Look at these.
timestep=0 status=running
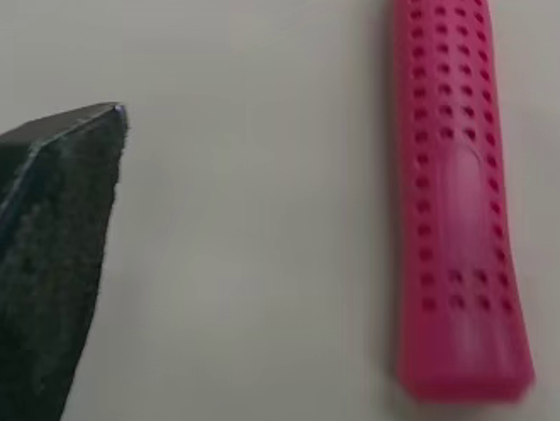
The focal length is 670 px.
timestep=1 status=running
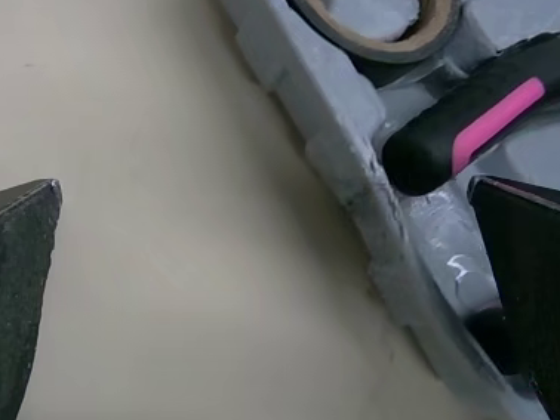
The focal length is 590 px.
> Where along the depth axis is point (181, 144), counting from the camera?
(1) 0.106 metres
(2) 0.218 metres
(1) 0.106 metres
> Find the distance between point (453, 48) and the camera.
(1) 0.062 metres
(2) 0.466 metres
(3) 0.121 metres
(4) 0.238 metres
(3) 0.121 metres
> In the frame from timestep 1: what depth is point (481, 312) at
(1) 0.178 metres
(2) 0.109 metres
(2) 0.109 metres
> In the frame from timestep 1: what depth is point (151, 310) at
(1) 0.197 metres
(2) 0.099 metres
(2) 0.099 metres
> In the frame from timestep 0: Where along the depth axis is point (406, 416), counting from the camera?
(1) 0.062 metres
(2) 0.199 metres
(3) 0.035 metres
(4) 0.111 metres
(4) 0.111 metres
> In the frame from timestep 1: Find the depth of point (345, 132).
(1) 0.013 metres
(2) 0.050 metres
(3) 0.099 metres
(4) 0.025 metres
(3) 0.099 metres
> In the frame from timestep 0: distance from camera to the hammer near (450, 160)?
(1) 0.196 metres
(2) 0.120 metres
(2) 0.120 metres
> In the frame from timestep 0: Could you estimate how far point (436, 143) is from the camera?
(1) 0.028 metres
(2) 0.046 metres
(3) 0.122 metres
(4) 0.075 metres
(3) 0.122 metres
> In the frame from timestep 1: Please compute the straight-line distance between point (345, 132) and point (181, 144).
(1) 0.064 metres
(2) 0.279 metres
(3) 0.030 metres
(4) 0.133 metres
(3) 0.030 metres
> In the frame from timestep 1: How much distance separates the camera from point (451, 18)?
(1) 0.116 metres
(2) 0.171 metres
(1) 0.116 metres
